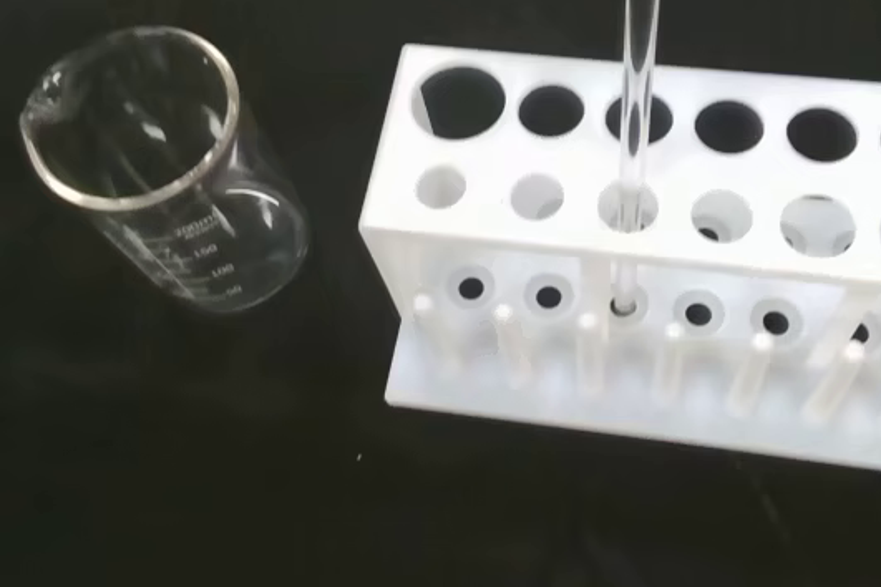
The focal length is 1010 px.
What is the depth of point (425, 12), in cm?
45.5
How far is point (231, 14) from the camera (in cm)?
45.9
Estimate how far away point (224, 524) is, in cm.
35.6
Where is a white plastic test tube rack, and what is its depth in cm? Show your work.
Position in the image: (772, 309)
Edges: (693, 443), (736, 74)
Span in pixels = √((736 − 693)² + (443 − 74)²) = 371 px
True span ≈ 13.0 cm
Depth = focal length × true span / span in pixels = 1010 × 13.0 / 371 = 35.4 cm
